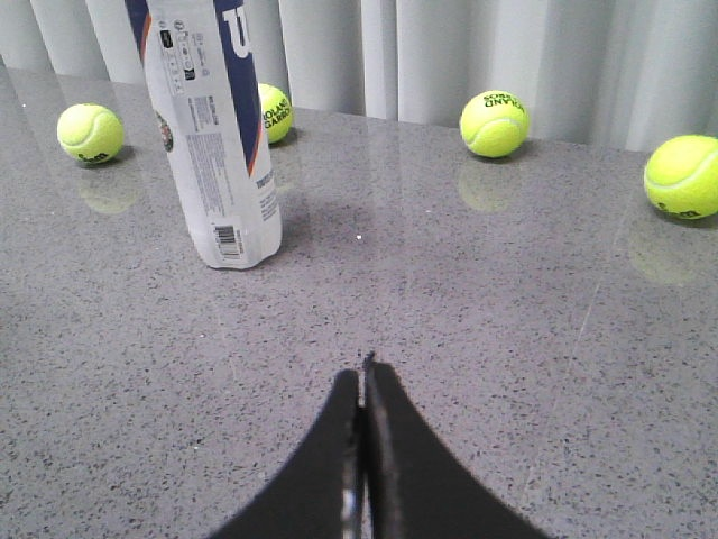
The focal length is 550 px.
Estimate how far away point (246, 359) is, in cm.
35.7
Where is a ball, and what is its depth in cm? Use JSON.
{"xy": [495, 118], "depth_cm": 55.1}
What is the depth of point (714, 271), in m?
0.406
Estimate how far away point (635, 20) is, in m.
0.547
